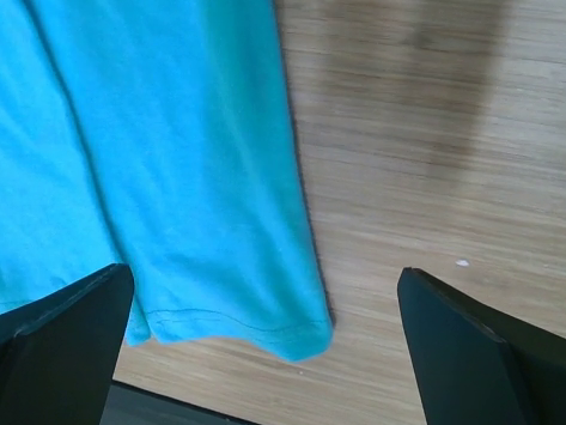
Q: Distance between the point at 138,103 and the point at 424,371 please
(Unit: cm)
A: The distance is about 15cm.
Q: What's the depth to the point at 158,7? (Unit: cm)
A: The depth is 17cm.
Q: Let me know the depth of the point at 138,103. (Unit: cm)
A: I'd say 19cm.
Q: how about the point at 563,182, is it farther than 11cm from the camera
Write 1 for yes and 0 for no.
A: 1
